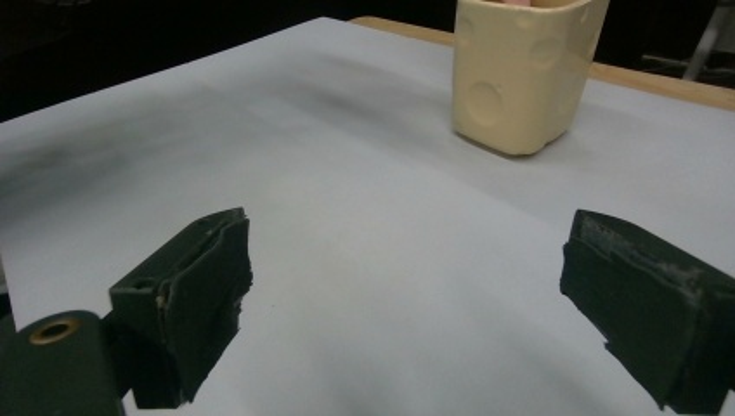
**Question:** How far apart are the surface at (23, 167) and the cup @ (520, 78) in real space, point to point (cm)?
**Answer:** 45.0 centimetres

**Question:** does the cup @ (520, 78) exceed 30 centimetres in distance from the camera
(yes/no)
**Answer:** No

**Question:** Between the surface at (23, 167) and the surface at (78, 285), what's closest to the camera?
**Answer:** The surface at (78, 285)

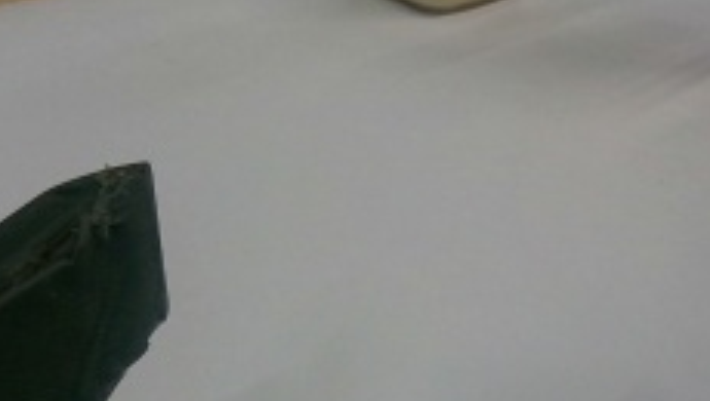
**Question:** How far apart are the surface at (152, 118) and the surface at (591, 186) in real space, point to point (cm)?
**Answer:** 18.6 centimetres

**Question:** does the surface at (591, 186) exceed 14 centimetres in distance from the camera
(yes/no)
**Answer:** Yes

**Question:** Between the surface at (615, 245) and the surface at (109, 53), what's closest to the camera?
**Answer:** The surface at (615, 245)

